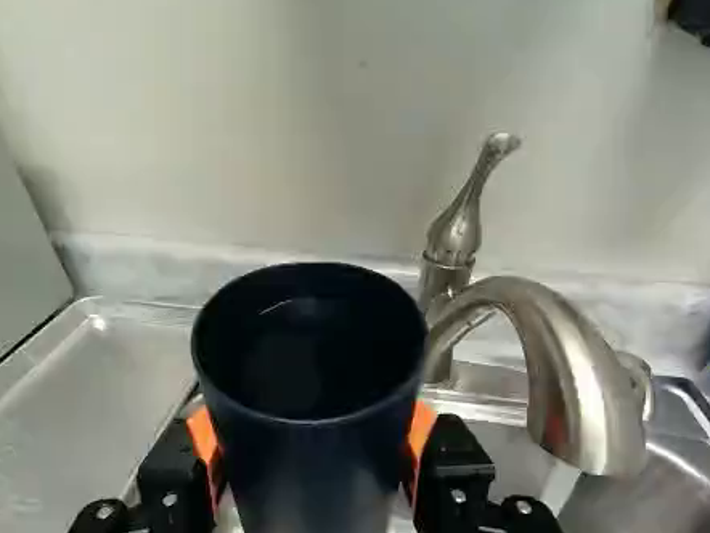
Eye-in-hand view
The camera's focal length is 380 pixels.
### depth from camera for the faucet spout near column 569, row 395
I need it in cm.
19.0 centimetres

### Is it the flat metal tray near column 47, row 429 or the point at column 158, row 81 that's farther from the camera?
the point at column 158, row 81

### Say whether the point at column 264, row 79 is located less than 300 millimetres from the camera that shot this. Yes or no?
no

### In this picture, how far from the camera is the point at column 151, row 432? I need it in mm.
349 millimetres

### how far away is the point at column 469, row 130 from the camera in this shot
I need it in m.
0.428 metres

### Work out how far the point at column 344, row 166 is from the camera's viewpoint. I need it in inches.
17.9 inches

